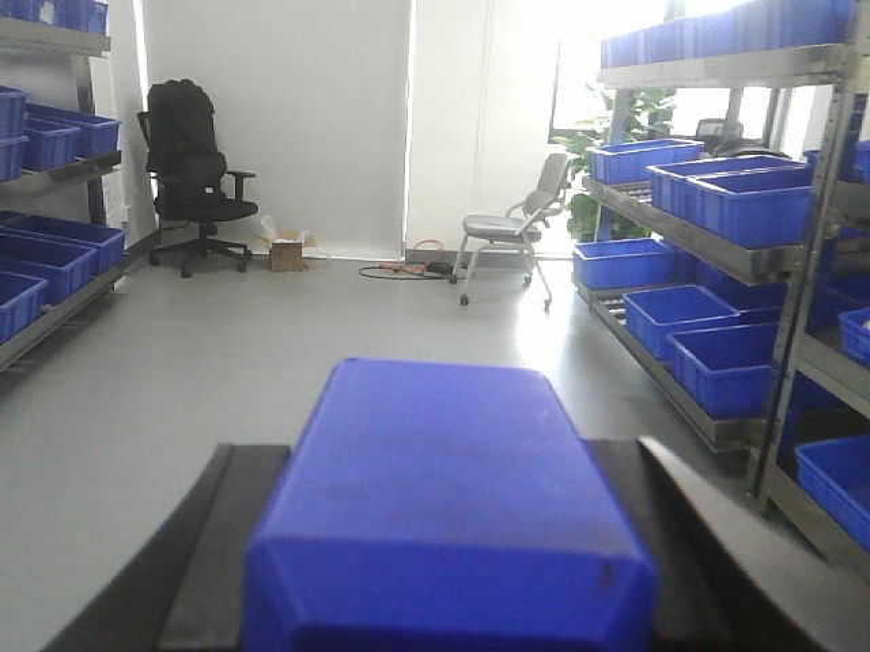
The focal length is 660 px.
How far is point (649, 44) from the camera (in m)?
2.650
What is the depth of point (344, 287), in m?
3.912
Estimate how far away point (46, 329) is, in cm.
254.0
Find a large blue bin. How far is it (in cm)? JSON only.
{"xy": [442, 516], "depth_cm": 7.1}
